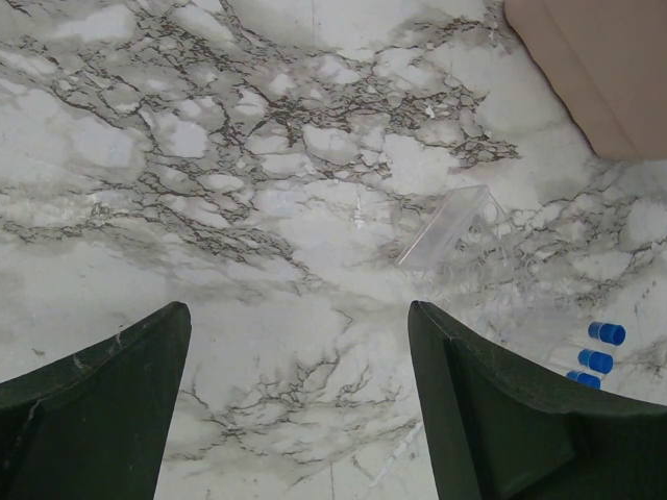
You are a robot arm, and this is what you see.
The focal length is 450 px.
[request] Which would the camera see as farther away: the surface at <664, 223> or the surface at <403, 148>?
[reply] surface at <664, 223>
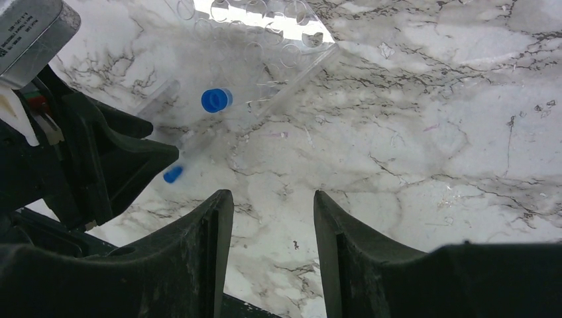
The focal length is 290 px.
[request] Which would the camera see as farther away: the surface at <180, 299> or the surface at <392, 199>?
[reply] surface at <392, 199>
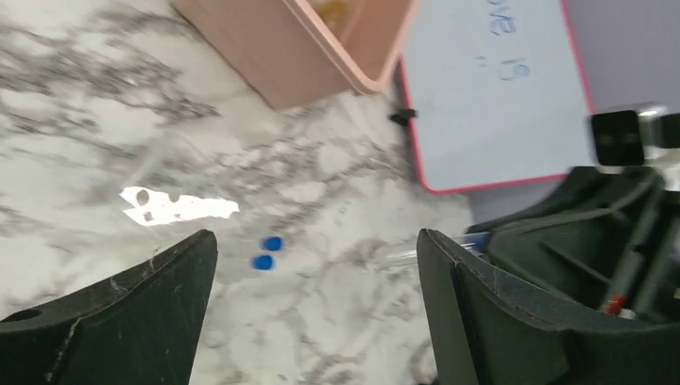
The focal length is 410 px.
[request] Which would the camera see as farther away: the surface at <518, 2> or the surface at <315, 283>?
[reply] surface at <518, 2>
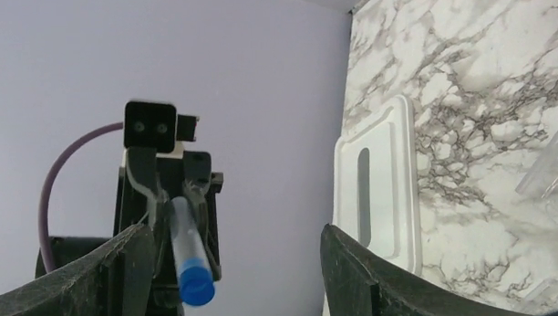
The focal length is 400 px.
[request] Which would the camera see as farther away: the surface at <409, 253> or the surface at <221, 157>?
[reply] surface at <221, 157>
